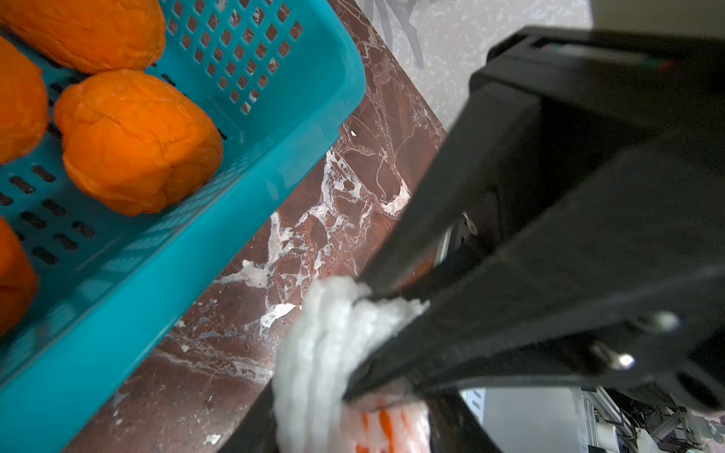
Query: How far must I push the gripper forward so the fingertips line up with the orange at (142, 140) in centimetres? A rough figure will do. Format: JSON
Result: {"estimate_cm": 5}
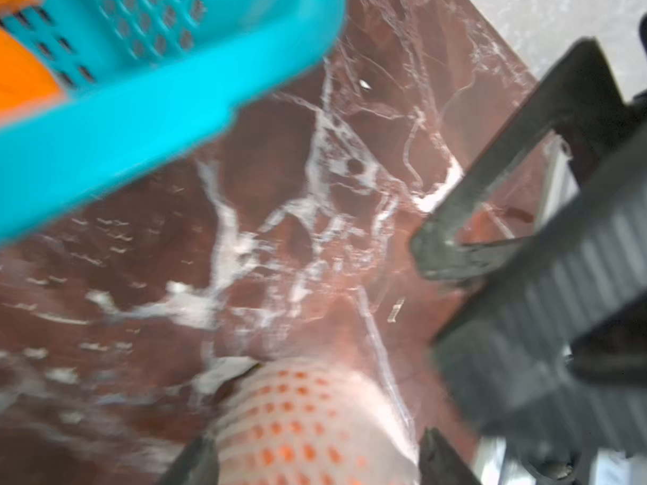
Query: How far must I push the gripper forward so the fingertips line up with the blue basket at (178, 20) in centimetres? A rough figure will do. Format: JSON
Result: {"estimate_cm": 10}
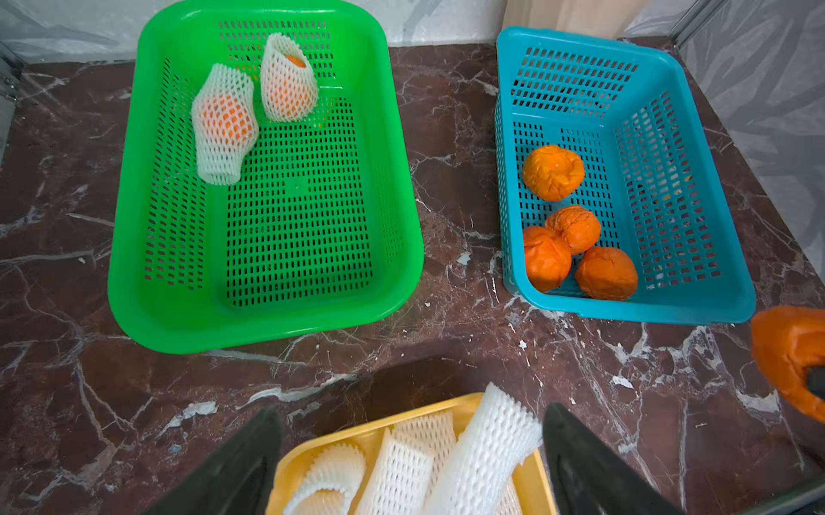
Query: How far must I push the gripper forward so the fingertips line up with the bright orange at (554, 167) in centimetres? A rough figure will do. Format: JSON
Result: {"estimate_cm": 33}
